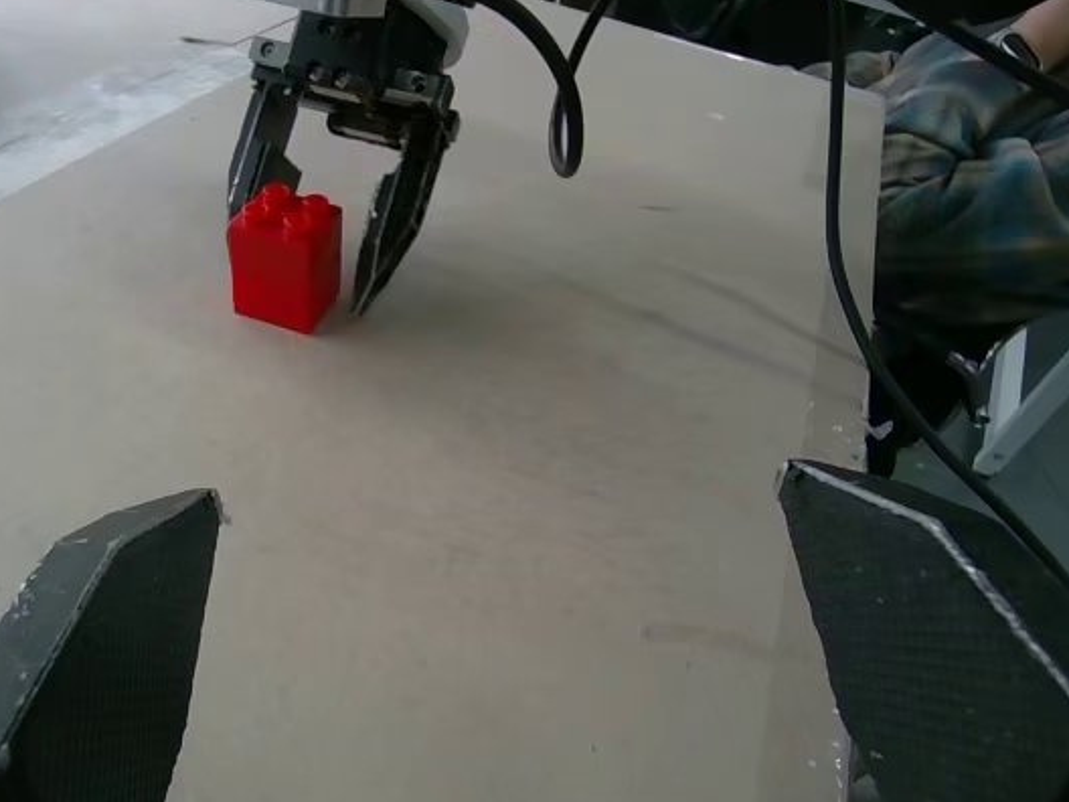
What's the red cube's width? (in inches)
approximately 1.6 inches

